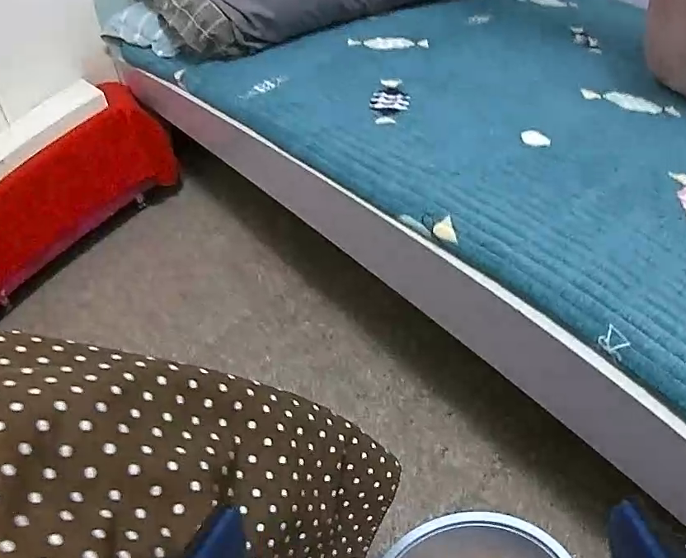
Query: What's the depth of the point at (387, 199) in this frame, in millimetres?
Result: 632
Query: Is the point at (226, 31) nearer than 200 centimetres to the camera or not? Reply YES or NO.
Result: YES
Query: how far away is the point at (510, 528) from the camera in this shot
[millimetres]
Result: 477
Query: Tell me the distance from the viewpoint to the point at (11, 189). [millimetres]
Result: 1100
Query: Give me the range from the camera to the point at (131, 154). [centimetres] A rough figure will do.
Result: 130
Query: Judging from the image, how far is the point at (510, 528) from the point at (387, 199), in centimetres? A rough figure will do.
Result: 42
